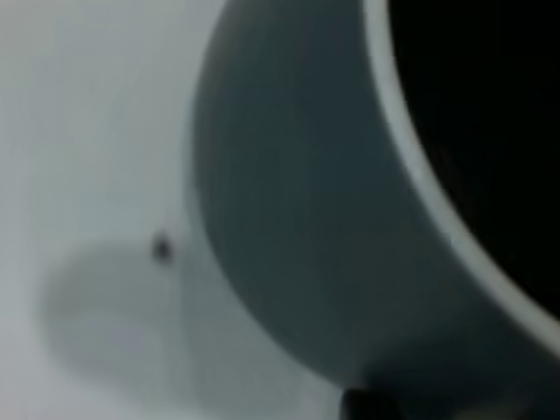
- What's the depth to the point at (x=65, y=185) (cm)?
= 16.6
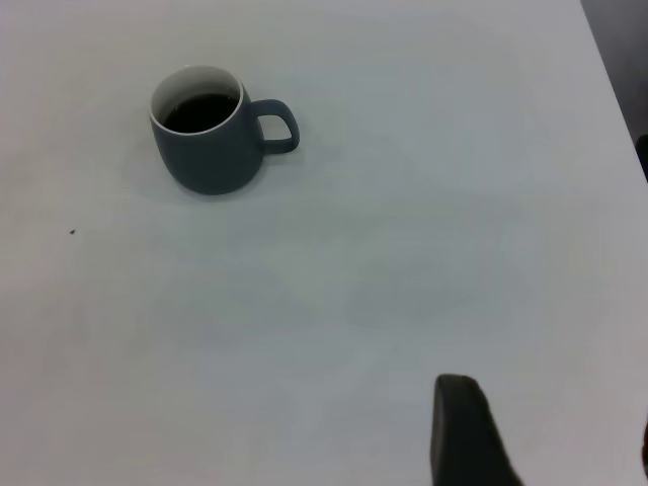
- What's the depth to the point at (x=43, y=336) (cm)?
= 50.9
